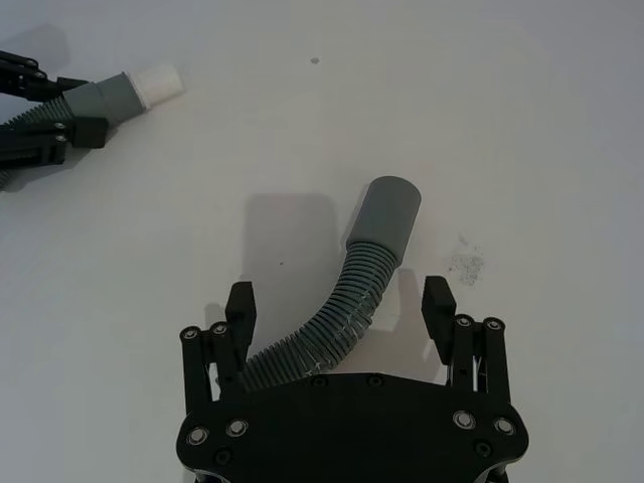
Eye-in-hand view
**Find a plain grey cuff. Give the pixel, then the depth in centimetres. Not visible? Then just say "skip".**
(388, 210), 17.7 centimeters

**What distance separates the surface at (411, 77) from the camera, in centimetres?**
23.6 centimeters

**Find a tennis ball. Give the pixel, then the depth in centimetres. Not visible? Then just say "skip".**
skip

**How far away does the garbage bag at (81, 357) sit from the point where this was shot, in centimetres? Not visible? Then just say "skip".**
skip

